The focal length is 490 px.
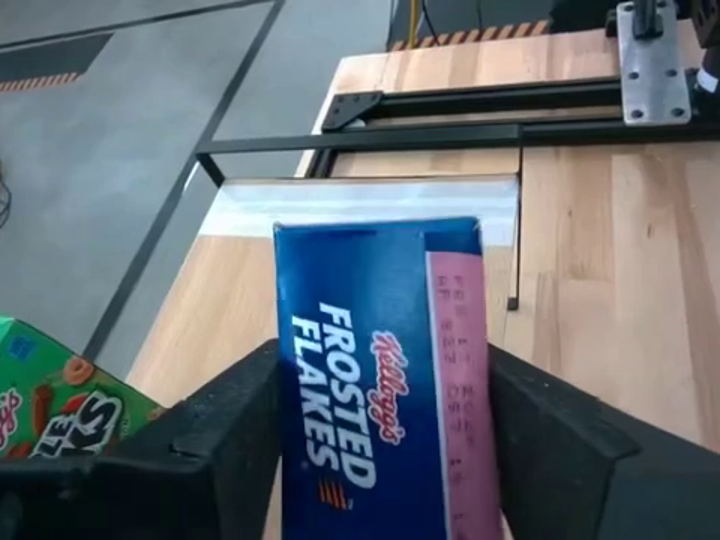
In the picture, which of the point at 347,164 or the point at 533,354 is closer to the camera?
the point at 533,354

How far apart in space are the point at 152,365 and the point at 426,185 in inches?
7.33

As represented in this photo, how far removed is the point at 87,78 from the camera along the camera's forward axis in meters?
2.720

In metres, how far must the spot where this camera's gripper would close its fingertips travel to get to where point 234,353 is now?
0.163

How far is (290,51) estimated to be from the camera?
7.651 ft

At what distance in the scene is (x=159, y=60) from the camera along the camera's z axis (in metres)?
2.615

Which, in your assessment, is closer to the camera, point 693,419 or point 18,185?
point 693,419

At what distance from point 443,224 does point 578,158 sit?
0.424 meters

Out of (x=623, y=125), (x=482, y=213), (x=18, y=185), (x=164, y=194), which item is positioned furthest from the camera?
(x=18, y=185)

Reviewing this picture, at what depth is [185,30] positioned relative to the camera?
273.2 cm

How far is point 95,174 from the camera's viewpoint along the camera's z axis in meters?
2.171

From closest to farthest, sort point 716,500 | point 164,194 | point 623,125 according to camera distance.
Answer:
point 716,500, point 623,125, point 164,194

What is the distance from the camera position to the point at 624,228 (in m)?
0.405

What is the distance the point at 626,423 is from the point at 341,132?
503 millimetres

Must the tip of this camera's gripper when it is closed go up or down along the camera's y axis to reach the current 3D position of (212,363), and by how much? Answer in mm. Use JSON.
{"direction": "down", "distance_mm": 30}

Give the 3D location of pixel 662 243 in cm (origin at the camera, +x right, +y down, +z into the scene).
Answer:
(23.5, -2.0, 39.0)

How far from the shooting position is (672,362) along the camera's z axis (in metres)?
0.339

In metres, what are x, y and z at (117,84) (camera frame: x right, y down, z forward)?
(-1.331, -1.018, 2.589)

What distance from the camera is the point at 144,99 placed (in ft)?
7.962

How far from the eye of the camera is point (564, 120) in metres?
0.460

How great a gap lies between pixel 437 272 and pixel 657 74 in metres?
0.487

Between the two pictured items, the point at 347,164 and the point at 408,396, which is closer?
the point at 408,396

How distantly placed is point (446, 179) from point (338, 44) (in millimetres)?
2218

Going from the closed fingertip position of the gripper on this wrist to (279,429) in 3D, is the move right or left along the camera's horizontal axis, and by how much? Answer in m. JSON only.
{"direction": "left", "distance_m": 0.019}

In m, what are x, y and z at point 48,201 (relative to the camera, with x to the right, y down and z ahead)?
(-1.437, -0.315, 2.152)

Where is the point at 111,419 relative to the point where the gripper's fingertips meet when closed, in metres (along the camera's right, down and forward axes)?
(-0.096, 0.035, 0.065)

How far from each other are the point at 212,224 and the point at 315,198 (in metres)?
0.072
